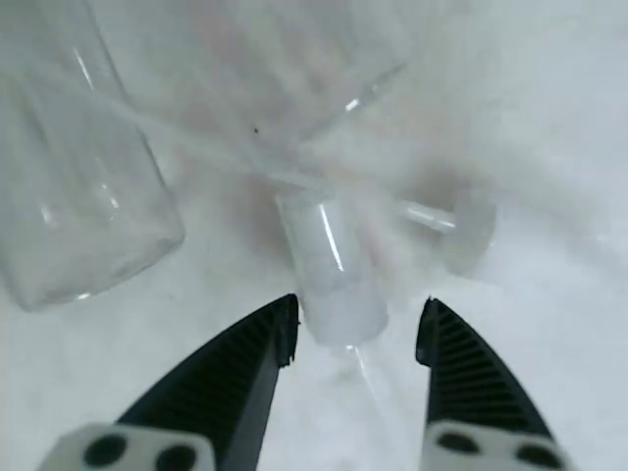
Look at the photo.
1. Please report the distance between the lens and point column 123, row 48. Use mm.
121 millimeters
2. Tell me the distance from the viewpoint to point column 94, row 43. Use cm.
12.2 centimeters
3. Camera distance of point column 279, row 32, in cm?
11.8 centimeters
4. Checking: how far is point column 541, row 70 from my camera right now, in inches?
4.6 inches
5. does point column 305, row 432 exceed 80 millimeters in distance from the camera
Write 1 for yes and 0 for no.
1
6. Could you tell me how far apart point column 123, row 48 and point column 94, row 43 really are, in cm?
0.9 centimeters
